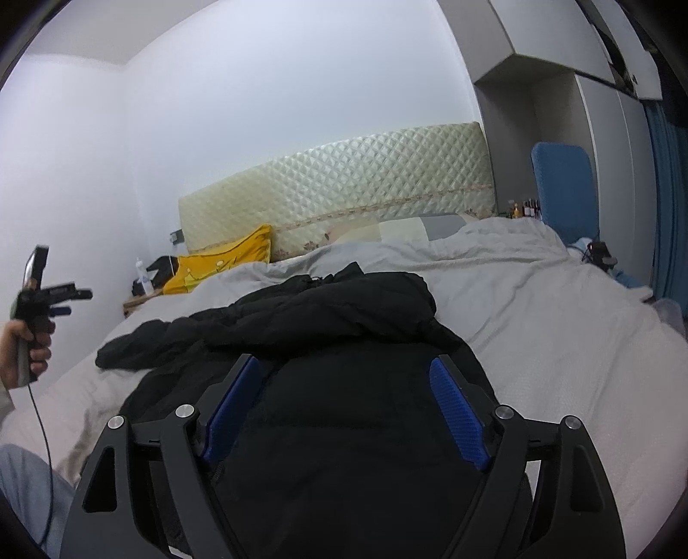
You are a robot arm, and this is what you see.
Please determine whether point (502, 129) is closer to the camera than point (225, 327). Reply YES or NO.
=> NO
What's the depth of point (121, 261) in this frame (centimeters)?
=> 116.4 cm
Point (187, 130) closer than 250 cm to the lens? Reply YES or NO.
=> YES
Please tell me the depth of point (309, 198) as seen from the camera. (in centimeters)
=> 114.6 cm
